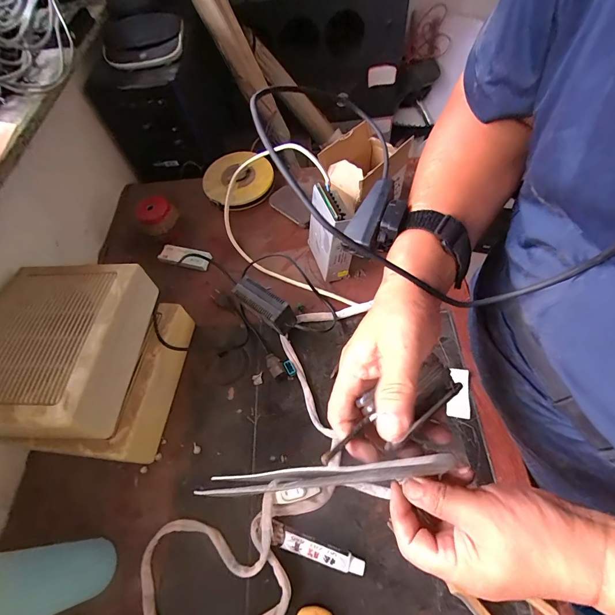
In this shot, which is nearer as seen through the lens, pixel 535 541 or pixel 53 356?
pixel 535 541

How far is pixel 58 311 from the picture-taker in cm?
40.6

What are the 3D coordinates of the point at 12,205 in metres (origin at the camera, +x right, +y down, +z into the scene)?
(-0.501, -0.172, 0.557)

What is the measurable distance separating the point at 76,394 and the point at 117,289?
0.133 metres

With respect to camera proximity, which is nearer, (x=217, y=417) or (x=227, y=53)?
(x=217, y=417)

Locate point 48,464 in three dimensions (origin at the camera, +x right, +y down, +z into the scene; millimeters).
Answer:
(-343, 207, 434)

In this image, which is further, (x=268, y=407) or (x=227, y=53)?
(x=227, y=53)

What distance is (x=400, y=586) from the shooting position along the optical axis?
0.360 m

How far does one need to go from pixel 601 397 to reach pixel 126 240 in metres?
0.755

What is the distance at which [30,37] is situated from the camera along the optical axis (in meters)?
0.534

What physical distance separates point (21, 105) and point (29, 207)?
6.69 inches

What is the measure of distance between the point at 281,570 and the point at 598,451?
0.333 metres

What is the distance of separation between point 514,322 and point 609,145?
146 mm

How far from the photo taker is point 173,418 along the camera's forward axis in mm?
476

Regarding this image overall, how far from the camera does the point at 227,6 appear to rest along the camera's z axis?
645mm

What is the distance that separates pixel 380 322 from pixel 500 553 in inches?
6.59

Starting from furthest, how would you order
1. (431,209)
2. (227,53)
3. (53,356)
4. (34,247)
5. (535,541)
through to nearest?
(227,53) > (34,247) > (53,356) > (431,209) > (535,541)

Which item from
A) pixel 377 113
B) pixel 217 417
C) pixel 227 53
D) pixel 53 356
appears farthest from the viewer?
pixel 377 113

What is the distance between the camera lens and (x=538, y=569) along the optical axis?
0.667 feet

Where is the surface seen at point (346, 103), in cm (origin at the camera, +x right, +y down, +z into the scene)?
(12.7, -65.7, 105.9)

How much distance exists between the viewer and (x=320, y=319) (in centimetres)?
53.4

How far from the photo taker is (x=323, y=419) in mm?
457

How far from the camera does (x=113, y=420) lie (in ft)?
1.287
